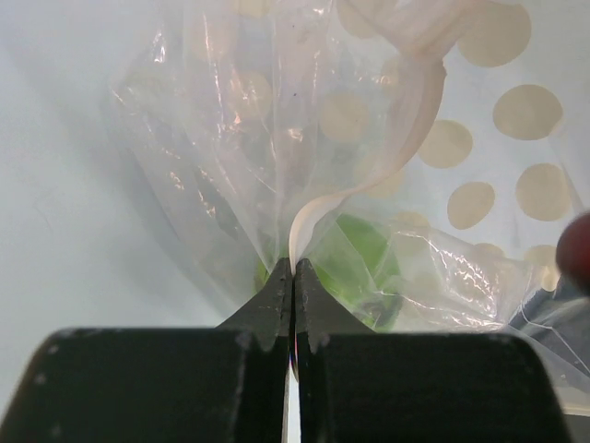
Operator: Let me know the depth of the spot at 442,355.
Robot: 3.1 cm.
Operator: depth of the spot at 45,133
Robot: 19.7 cm.
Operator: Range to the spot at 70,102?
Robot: 20.1 cm.
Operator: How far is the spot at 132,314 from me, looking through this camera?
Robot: 20.4 cm.
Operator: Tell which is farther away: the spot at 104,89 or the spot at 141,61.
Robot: The spot at 141,61.
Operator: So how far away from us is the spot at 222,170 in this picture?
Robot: 25.5 cm.
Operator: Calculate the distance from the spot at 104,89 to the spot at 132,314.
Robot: 13.1 cm.
